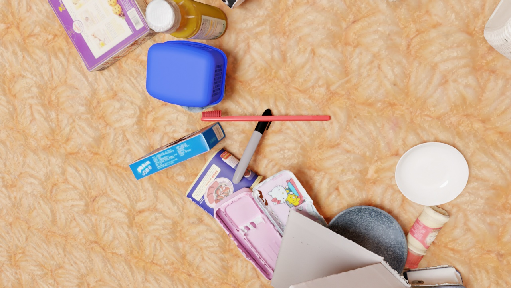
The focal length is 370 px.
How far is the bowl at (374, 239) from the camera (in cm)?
61.2
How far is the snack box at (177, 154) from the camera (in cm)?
63.9
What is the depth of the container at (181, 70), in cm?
55.5
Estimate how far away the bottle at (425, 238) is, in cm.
59.9
